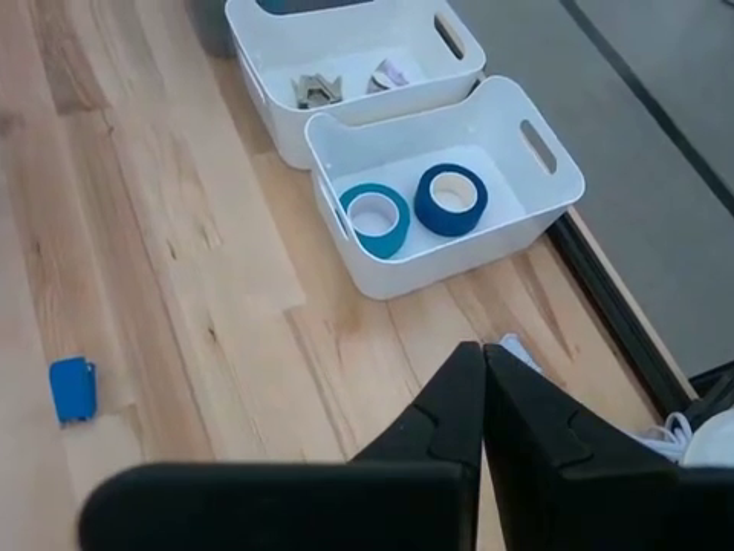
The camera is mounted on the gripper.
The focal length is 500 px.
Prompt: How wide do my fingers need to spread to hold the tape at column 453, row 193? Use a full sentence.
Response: The breadth of the tape at column 453, row 193 is about 59mm.

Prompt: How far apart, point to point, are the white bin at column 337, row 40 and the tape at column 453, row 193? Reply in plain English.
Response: Straight-line distance, the white bin at column 337, row 40 to the tape at column 453, row 193: 201mm.

